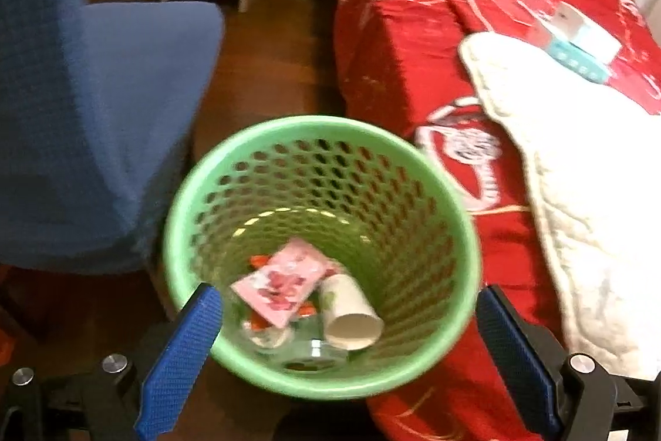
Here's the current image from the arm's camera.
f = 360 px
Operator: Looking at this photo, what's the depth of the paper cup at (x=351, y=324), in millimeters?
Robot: About 415 mm
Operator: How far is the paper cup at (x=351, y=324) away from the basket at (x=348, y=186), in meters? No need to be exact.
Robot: About 0.17 m
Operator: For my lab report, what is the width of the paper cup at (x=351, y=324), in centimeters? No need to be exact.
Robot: About 6 cm
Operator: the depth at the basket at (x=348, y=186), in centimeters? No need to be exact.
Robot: About 43 cm
